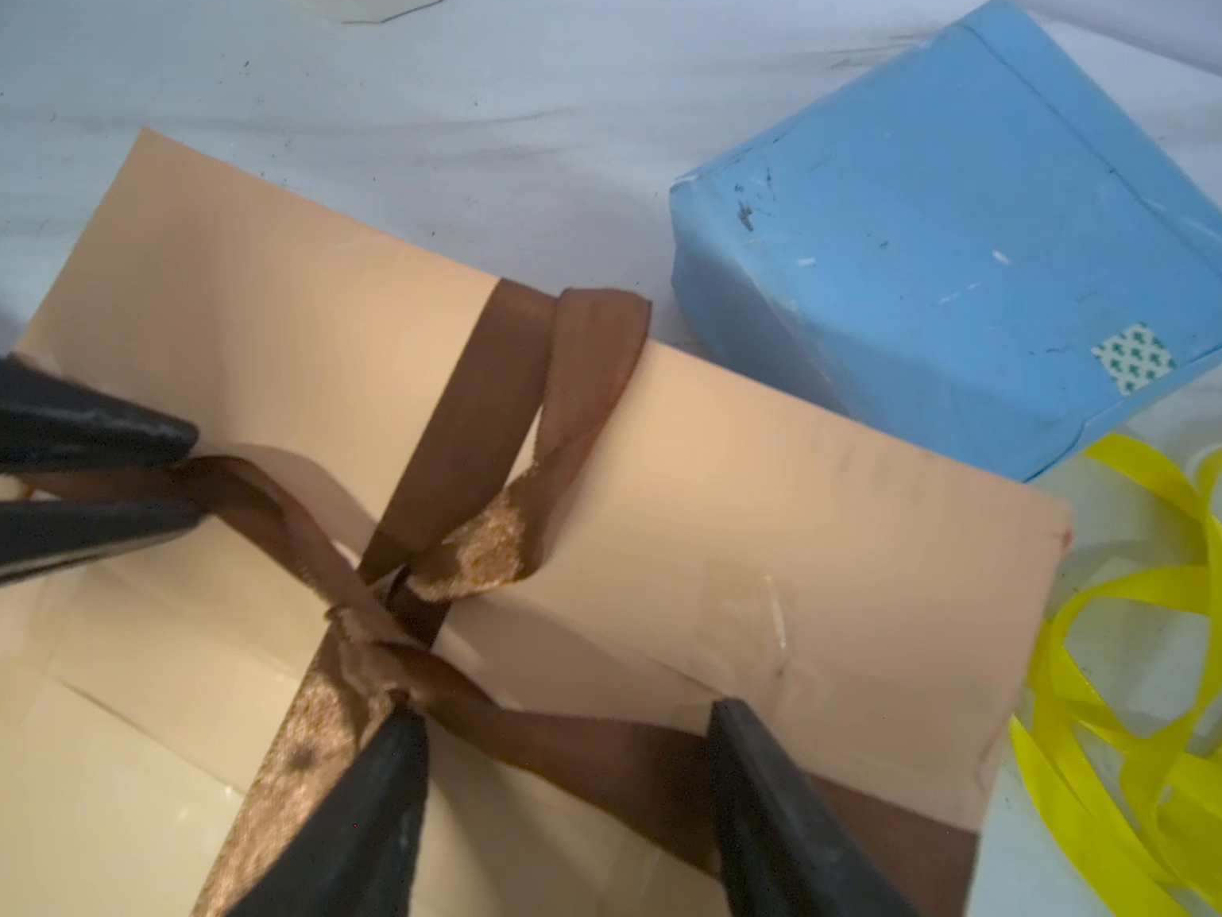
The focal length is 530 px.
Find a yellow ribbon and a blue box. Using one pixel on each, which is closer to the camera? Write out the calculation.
Yellow ribbon: pixel (1193, 580), depth ≈ 19.7 cm
Blue box: pixel (963, 236), depth ≈ 17.0 cm
Depths: 17.0 < 19.7
Closer to the camera: blue box
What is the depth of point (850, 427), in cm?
10.5
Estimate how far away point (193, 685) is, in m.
0.106
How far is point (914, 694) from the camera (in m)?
0.094
